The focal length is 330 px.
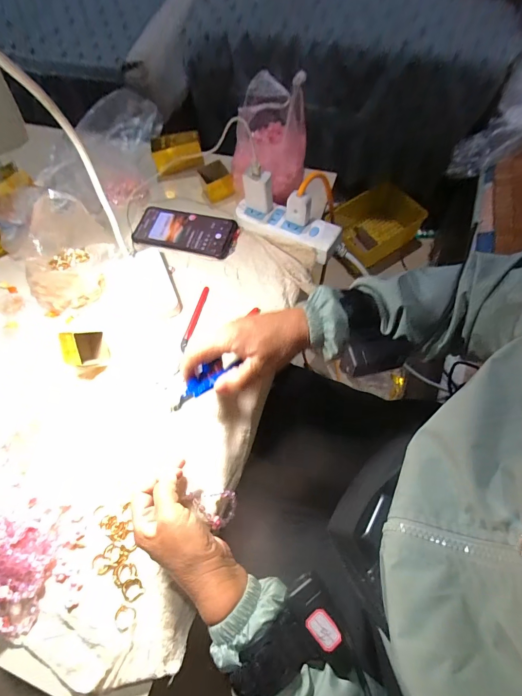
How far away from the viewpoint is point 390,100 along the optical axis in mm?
1070

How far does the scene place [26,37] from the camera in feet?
3.23

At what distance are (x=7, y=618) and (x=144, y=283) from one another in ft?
1.45

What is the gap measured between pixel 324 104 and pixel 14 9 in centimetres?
93.3

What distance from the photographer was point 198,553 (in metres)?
0.26

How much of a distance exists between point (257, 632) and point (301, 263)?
1.543 ft

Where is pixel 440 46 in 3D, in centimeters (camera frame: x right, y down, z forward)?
(47.5, -78.3, 101.5)

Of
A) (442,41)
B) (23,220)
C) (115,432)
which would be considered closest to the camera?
(115,432)

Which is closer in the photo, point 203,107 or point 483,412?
point 483,412

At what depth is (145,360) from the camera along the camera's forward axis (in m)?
0.46

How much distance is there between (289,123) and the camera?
49.9 centimetres

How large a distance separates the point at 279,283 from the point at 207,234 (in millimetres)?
144

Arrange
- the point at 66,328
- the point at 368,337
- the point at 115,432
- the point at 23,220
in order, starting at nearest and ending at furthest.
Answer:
the point at 368,337
the point at 115,432
the point at 66,328
the point at 23,220

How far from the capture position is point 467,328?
0.36 metres

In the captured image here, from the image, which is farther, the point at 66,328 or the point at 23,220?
the point at 23,220

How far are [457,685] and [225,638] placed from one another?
0.543 ft

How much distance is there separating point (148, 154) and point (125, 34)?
0.67 metres

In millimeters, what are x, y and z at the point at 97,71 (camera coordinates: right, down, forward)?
(-443, -717, 975)

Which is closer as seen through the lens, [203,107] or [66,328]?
[66,328]

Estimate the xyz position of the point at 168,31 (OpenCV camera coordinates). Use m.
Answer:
(-0.262, -0.855, 1.035)

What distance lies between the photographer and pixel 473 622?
0.17 metres

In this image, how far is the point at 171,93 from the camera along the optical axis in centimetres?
115.2

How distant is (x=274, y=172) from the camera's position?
529 mm
